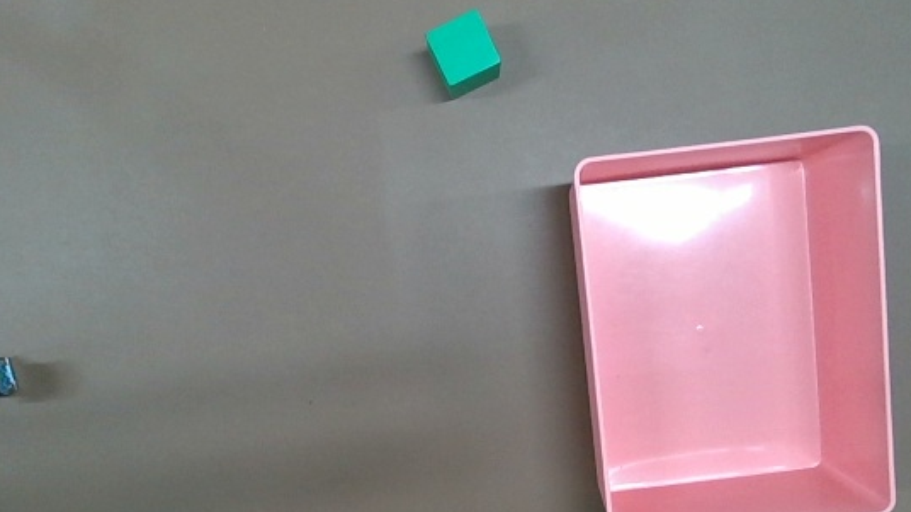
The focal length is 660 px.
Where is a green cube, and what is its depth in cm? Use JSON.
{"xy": [461, 45], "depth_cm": 55.6}
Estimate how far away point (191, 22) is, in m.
0.595
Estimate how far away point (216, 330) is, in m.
0.631
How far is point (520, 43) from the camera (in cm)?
59.9
